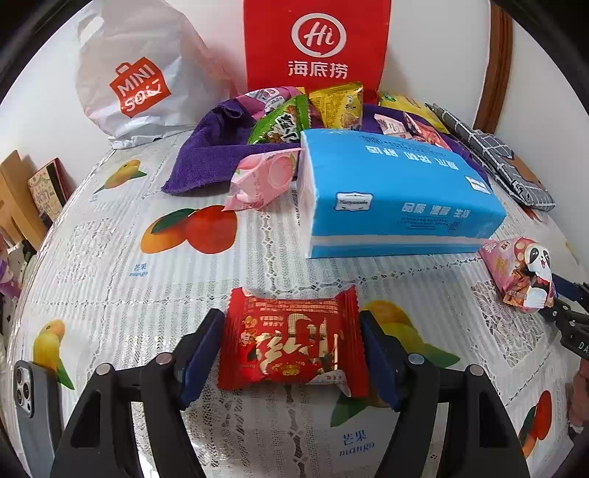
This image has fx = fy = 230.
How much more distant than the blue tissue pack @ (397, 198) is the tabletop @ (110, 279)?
1.0 inches
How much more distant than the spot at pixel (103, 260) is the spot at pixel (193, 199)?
1.7 inches
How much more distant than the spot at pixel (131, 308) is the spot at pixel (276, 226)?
1.8 inches
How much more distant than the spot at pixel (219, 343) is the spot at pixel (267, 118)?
3.6 inches
